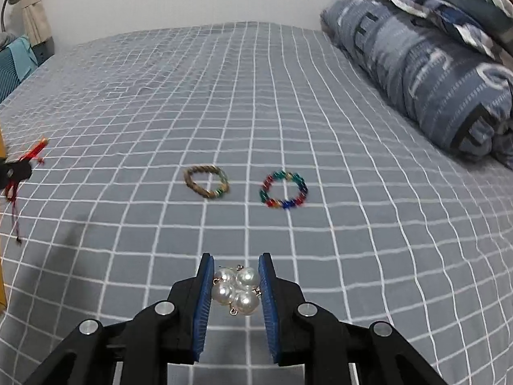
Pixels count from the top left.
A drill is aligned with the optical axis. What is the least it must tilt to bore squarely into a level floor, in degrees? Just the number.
45
